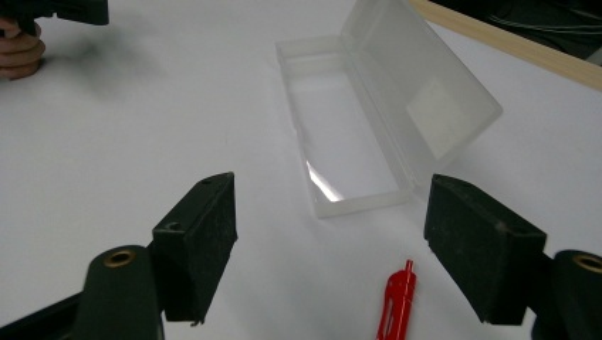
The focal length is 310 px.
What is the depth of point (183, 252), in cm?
6.7
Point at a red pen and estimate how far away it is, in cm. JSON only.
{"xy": [402, 279], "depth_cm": 18.6}
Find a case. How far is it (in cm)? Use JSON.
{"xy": [371, 87], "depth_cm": 31.0}
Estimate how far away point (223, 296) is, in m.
0.190
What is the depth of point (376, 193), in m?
0.236
